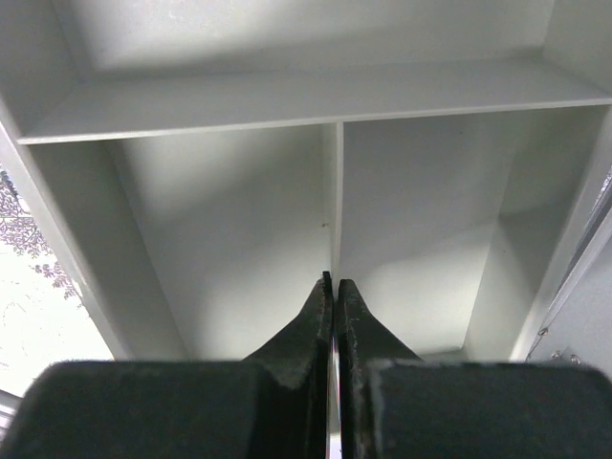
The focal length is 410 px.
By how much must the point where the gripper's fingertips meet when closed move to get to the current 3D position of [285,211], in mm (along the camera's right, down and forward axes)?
(-19, -27, 8)

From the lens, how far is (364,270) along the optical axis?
0.18 metres

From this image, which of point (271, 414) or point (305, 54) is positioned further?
point (305, 54)

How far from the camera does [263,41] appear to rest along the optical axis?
0.12 m

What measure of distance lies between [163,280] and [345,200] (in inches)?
3.16

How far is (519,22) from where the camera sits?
0.400 feet

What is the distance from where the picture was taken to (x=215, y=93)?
0.380 feet

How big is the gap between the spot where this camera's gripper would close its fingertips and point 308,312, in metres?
0.04

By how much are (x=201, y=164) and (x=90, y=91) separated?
38 mm

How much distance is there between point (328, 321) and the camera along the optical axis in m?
0.10

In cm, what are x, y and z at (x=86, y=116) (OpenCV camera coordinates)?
(-5.5, -2.9, 10.8)

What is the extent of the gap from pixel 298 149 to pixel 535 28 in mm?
84

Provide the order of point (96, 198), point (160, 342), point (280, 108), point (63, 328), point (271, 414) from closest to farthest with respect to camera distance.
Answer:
point (271, 414)
point (280, 108)
point (96, 198)
point (160, 342)
point (63, 328)

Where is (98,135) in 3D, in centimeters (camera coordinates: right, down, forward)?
(-4.8, -2.2, 10.1)

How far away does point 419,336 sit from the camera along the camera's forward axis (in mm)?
203

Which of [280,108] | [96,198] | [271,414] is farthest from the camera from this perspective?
[96,198]

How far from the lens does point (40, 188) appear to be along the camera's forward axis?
0.11 meters

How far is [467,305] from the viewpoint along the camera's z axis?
7.60 inches

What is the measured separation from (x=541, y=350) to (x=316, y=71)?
0.18 metres

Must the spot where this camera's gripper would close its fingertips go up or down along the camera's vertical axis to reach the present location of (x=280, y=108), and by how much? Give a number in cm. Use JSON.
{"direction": "up", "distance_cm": 5.1}

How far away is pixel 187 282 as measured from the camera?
17.3cm

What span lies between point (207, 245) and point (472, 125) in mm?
107

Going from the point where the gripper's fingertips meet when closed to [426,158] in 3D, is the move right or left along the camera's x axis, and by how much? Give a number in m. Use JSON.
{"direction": "right", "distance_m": 0.032}

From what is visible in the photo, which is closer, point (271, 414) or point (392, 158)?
point (271, 414)

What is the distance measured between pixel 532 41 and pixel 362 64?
5.5 cm

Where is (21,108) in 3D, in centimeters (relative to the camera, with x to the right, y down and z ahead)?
(-6.6, -2.8, 10.2)

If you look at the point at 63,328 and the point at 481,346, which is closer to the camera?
the point at 481,346
